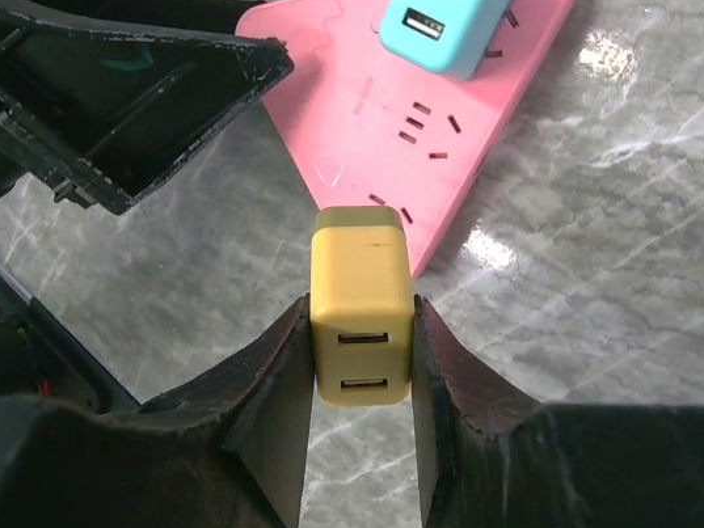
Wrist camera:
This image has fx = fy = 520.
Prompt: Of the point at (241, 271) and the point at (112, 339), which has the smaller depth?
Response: the point at (241, 271)

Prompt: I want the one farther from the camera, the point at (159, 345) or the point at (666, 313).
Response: the point at (159, 345)

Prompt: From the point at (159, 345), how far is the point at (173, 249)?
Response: 75 mm

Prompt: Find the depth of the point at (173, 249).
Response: 344 mm

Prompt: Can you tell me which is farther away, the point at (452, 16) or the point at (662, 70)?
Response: the point at (662, 70)

